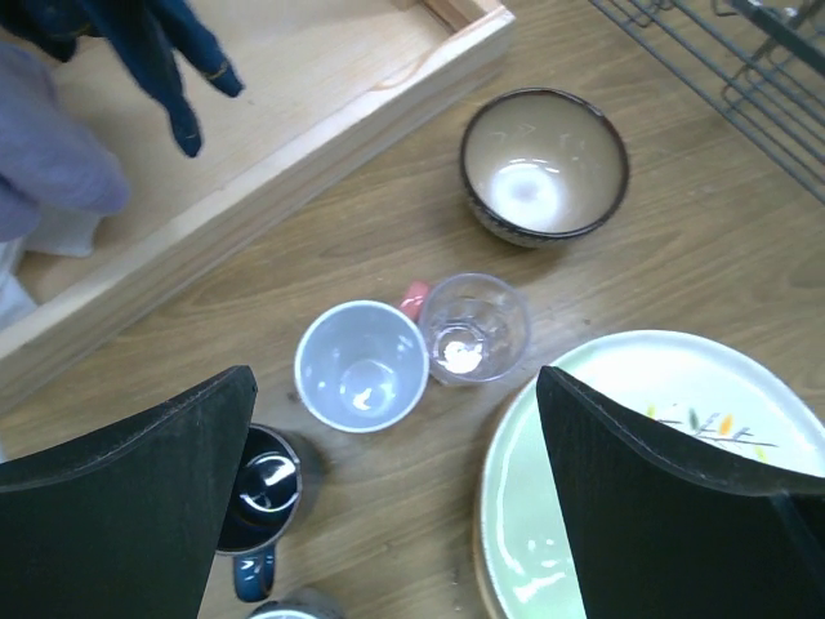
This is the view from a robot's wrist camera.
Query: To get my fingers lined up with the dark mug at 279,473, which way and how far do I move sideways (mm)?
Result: Left: 79 millimeters.
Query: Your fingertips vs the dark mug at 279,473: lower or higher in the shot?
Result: Higher.
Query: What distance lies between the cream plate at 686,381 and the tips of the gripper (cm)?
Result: Roughly 22.9 centimeters.
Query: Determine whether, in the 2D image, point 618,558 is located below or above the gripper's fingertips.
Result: Below.
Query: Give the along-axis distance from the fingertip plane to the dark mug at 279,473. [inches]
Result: Roughly 1.8 inches.
